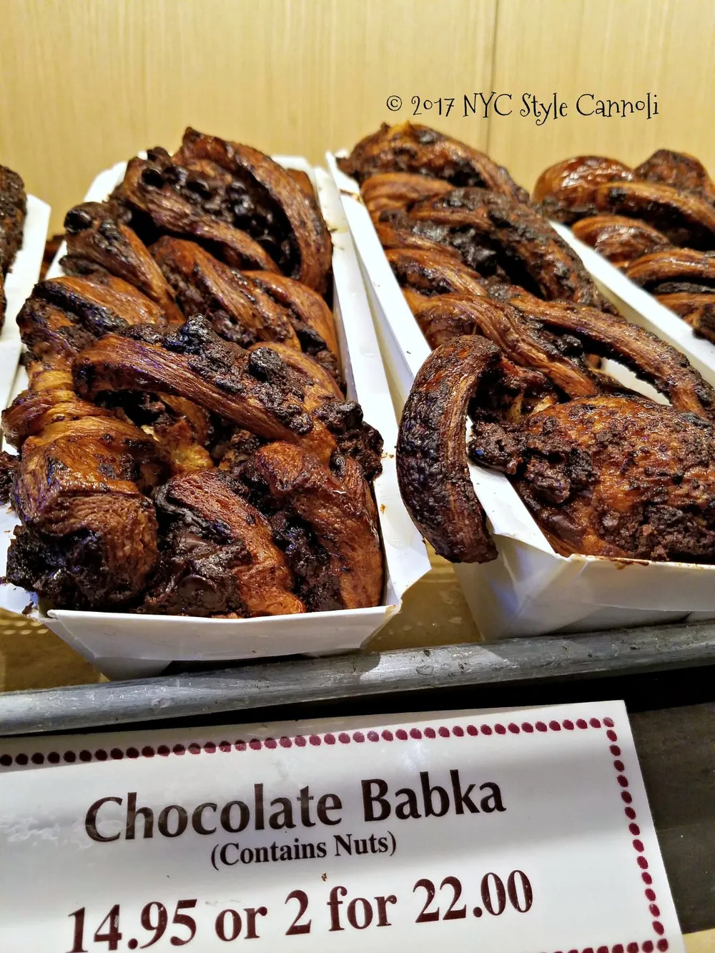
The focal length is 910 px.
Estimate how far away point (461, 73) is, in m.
0.63
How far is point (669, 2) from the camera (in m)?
0.63
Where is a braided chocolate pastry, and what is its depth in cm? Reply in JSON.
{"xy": [229, 206], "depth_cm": 44.4}
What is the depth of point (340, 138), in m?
0.64
